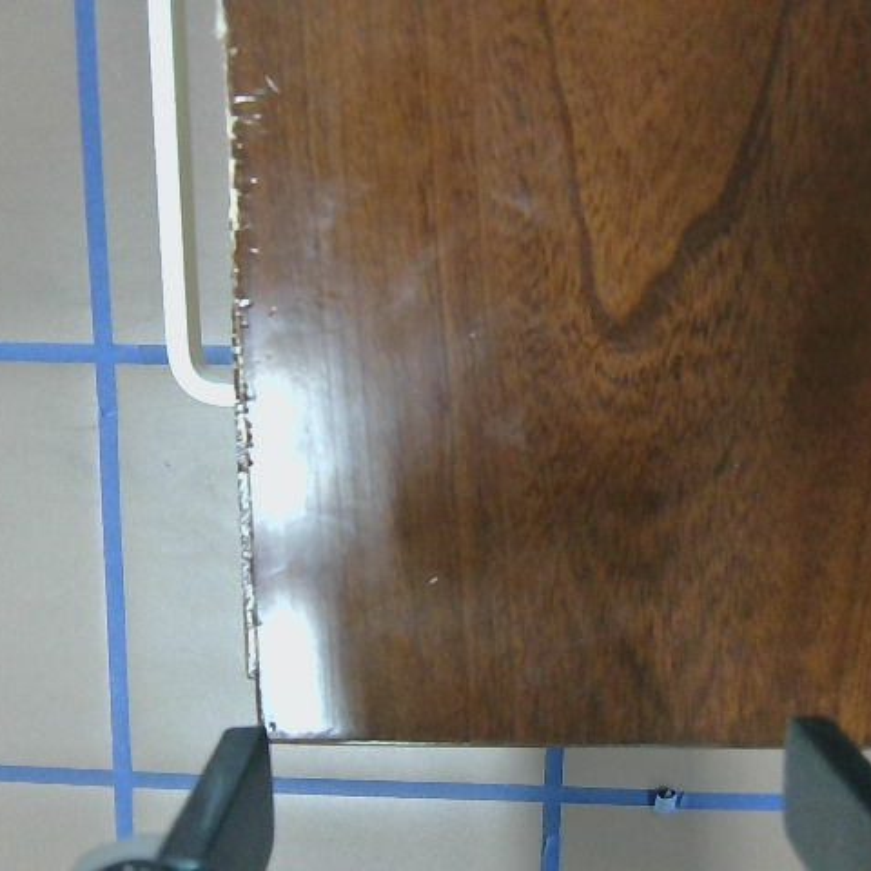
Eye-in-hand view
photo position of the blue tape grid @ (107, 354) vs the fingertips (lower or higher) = Higher
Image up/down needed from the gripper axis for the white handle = Up
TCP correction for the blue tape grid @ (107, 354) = Left: 195 millimeters; up: 69 millimeters
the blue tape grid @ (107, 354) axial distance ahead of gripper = 284 millimeters
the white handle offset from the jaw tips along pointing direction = 125 millimeters
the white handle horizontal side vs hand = Left
